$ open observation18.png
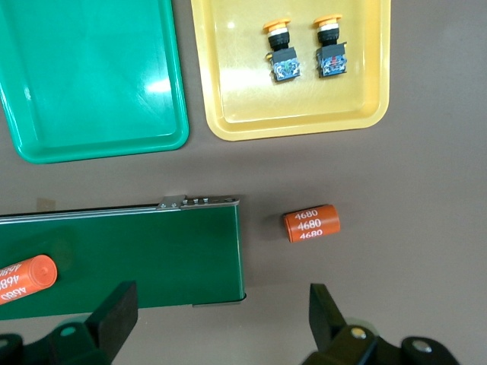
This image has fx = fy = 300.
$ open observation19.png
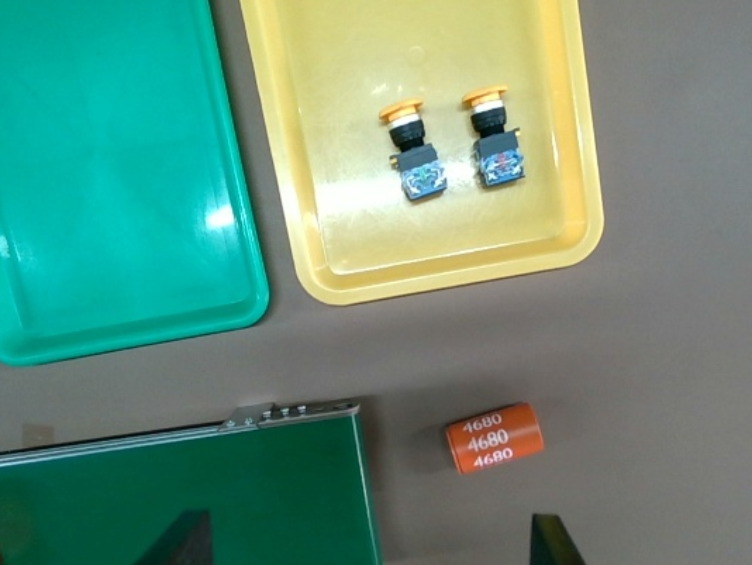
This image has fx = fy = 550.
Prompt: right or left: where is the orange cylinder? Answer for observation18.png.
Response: left

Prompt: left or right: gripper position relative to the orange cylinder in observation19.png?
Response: left

